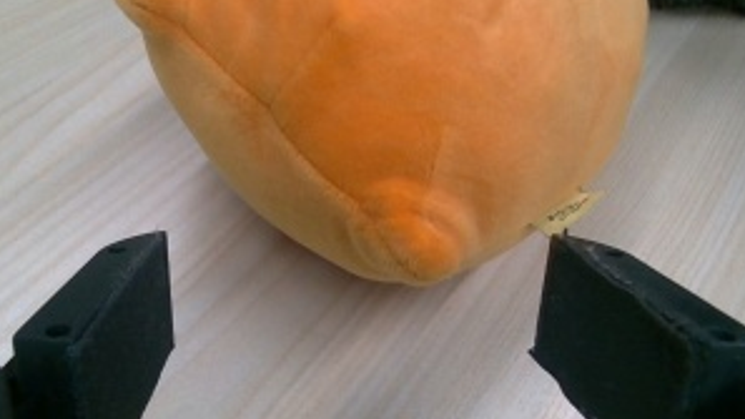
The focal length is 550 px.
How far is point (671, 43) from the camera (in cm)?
26.7
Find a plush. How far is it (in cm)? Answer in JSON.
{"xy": [392, 91], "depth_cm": 11.6}
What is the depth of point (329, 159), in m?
0.121
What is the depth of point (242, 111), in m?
0.128
